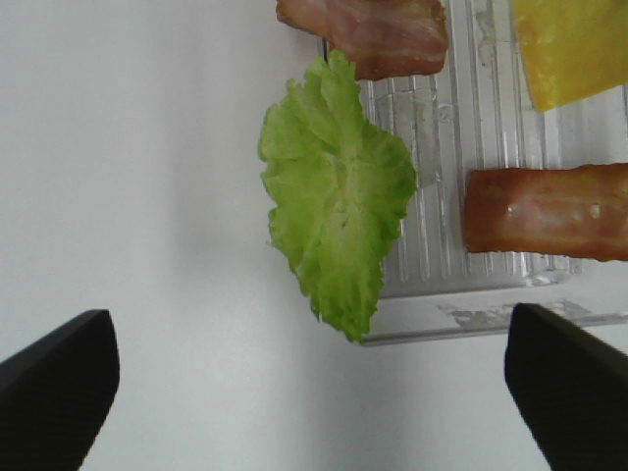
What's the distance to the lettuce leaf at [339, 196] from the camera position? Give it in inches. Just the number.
8
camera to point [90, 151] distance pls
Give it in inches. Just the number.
9
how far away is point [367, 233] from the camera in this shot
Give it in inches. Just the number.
9
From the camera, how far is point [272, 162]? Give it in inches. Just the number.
6
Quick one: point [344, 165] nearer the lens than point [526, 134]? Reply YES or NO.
YES
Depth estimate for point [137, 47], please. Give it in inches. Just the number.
10
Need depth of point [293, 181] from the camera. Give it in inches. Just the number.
7
